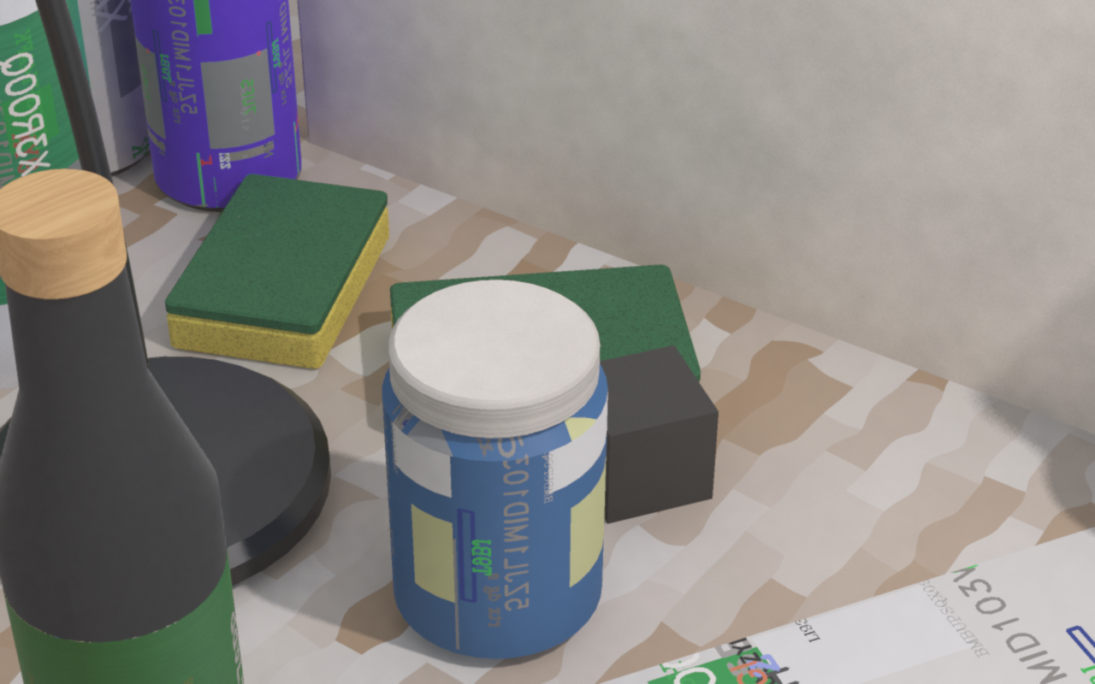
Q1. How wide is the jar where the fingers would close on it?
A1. 7.0 cm

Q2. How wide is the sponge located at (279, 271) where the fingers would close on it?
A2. 7.1 cm

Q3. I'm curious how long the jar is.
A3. 12.4 cm

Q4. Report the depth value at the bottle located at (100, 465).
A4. 50.0 cm

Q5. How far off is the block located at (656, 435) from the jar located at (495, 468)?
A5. 10.9 cm

